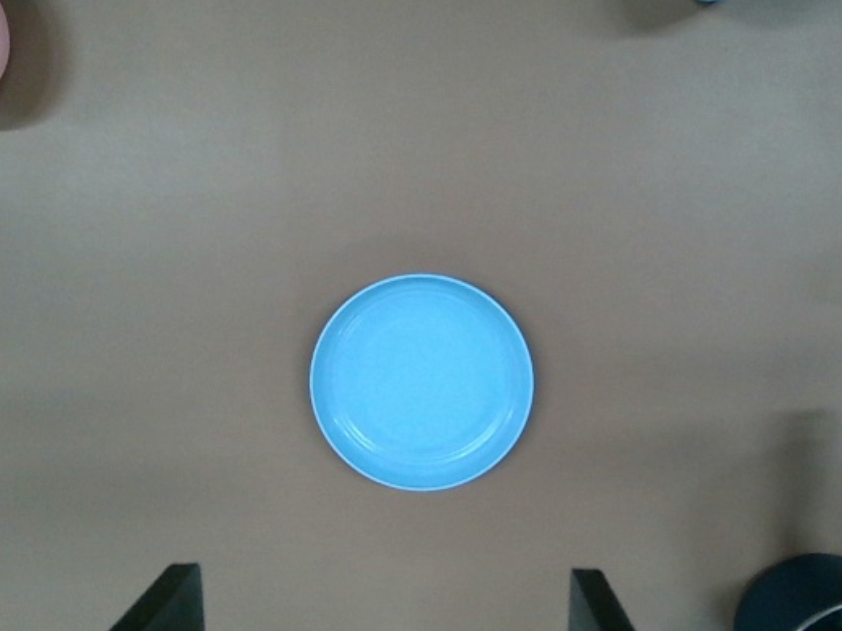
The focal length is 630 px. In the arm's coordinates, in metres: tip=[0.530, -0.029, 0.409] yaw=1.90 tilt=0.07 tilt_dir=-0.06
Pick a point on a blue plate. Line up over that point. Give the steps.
Blue plate: at (420, 365)
Where the gripper would land: (428, 341)
Offset right in the image ≈ -0.007 m
Offset up in the image ≈ -0.022 m
Image right, in the arm's axes = (cos(yaw), sin(yaw)) = (cos(1.90), sin(1.90)) = (-0.323, 0.946)
Image up, in the arm's axes = (-sin(yaw), cos(yaw)) = (-0.946, -0.323)
Move = offset right × image right + offset up × image up = -0.007 × (-0.323, 0.946) + (-0.022) × (-0.946, -0.323) = (0.023, 0.000) m
Target = tip + move = (0.530, -0.029) + (0.023, 0.000) = (0.553, -0.029) m
Distance to move = √(0.023² + 0.000²) = 0.023 m
Lined up before the move (within 0.02 m)? 0.023 ≥ 0.02, so no
